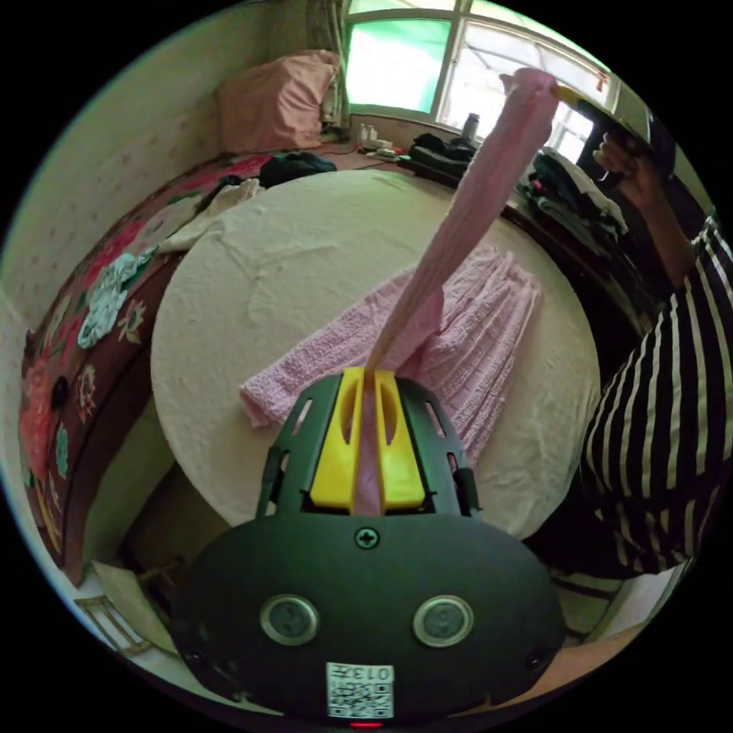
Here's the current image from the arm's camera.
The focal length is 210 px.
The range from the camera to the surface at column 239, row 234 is 38 cm.
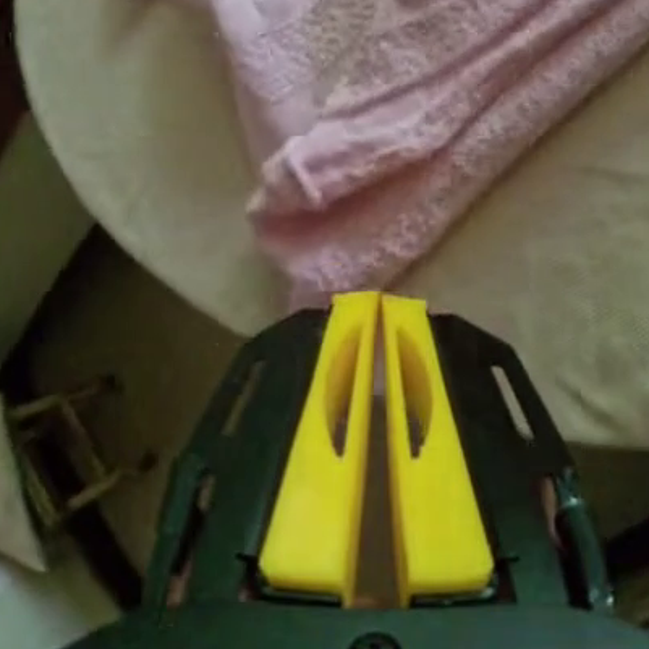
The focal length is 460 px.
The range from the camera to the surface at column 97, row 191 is 28 cm.
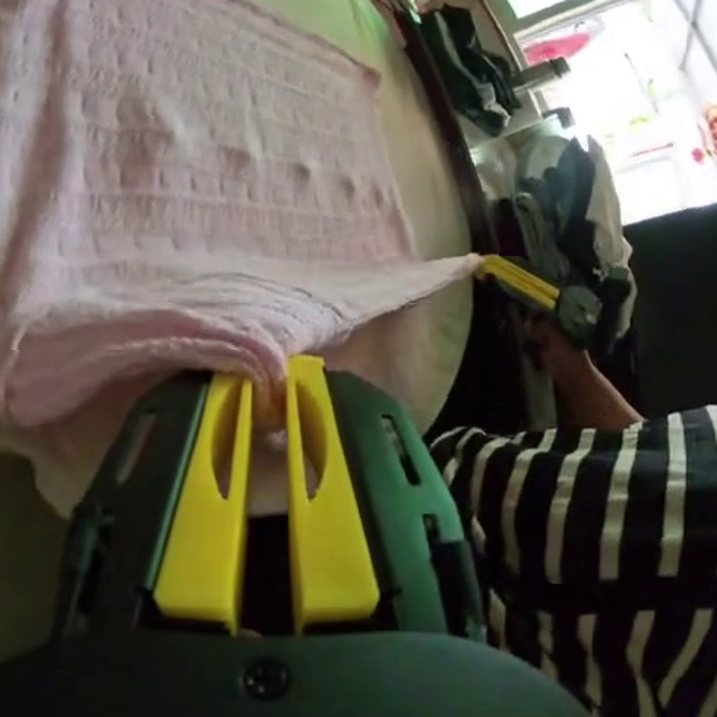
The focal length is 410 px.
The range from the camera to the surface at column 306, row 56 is 50 cm.
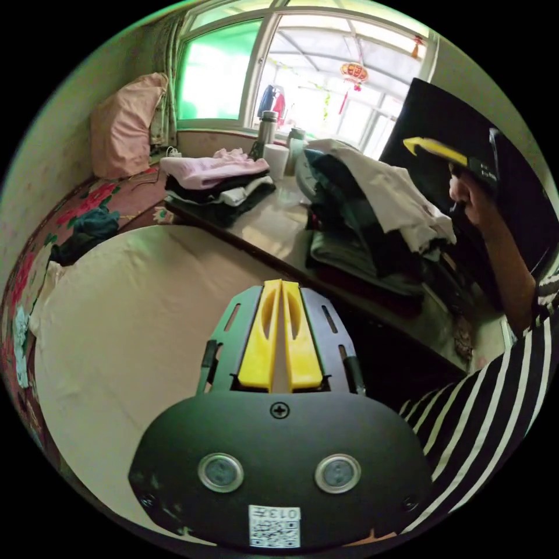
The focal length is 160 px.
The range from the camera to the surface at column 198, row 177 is 30 cm.
